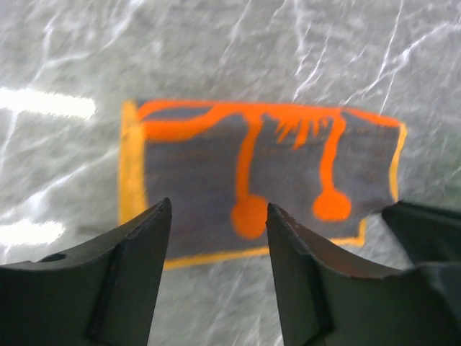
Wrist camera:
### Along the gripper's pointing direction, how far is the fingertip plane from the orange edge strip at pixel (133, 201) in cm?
3.5 centimeters

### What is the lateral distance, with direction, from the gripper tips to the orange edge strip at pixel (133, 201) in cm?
left 6.6 centimeters

